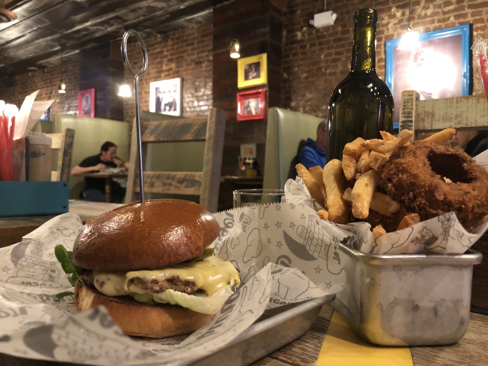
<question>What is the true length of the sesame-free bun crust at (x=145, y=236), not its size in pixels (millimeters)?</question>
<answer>It measures roughly 115mm.</answer>
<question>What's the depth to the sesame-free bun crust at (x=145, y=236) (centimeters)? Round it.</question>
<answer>39cm.</answer>
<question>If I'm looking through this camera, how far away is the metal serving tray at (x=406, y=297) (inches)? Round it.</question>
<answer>Looks like 14in.</answer>
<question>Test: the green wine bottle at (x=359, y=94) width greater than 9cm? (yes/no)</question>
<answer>no</answer>
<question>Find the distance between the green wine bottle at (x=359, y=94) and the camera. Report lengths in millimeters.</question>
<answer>Approximately 561mm.</answer>
